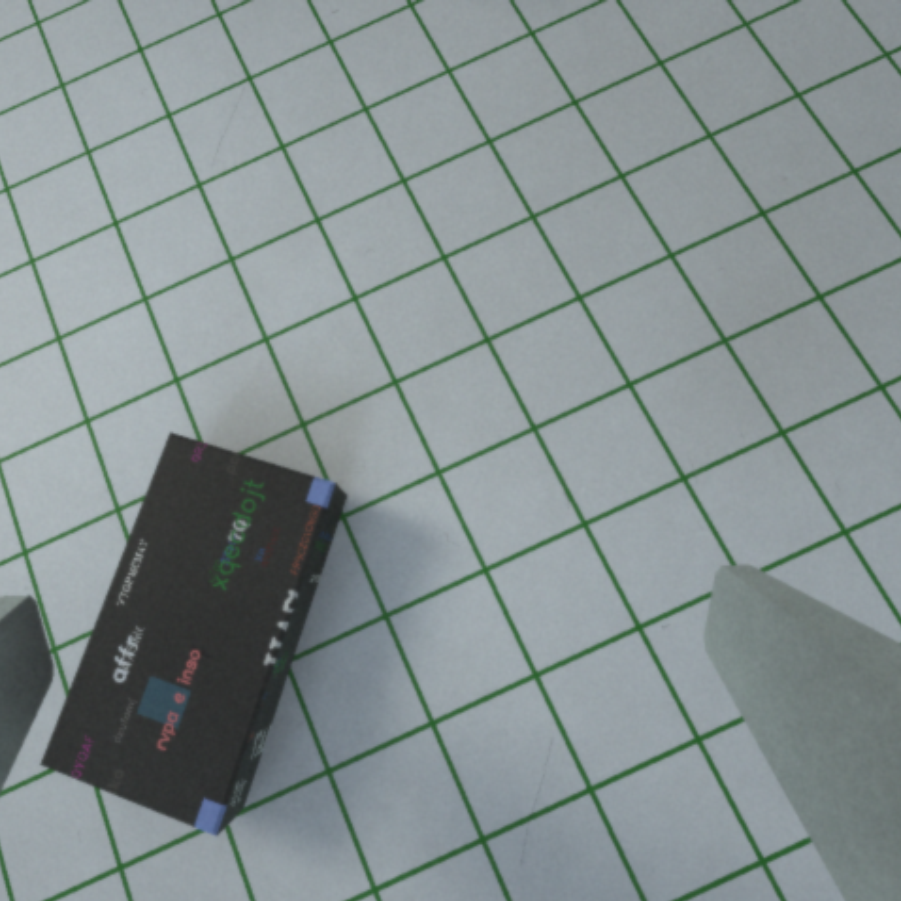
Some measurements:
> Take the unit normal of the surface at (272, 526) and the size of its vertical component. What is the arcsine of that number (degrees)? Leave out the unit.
90
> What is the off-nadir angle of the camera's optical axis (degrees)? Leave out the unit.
13
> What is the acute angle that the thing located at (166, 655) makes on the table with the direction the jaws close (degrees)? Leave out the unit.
70
